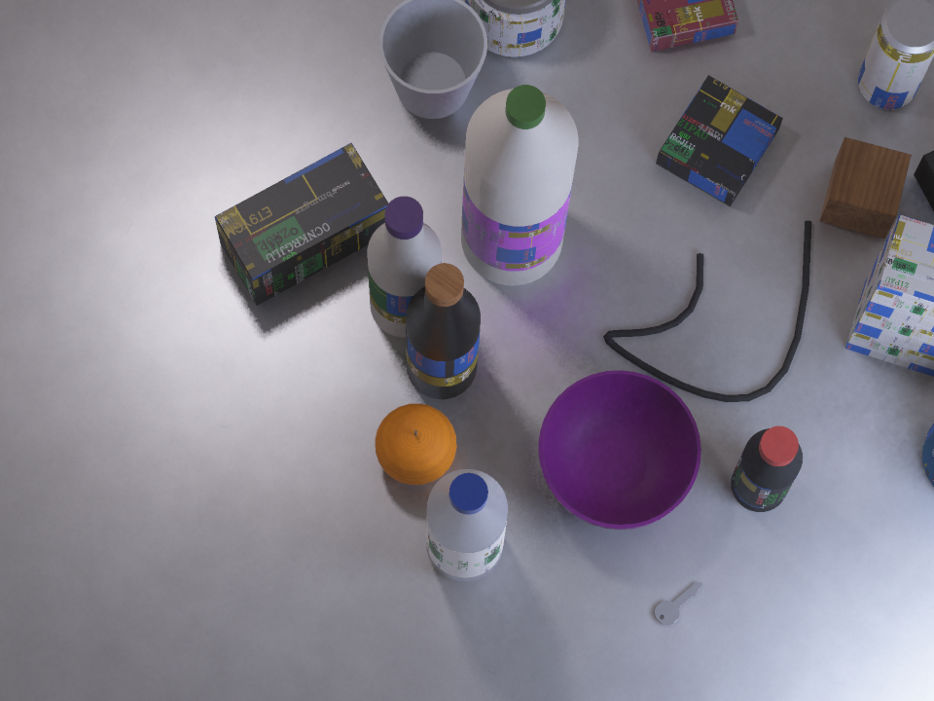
### please estimate depth for the box at (x=302, y=223)
Depth: 2.28m.

### What is the depth value of the can at (x=898, y=54)?
Depth: 2.28m.

### camera to the bowl at (x=619, y=450) distance pls
Looks like 2.30m.

### Estimate the camera's range to the bottle at (x=466, y=524).
It's 2.13m away.

### How far does the point at (x=290, y=232) lie from the point of view of this shot?
I'd estimate 2.28m.

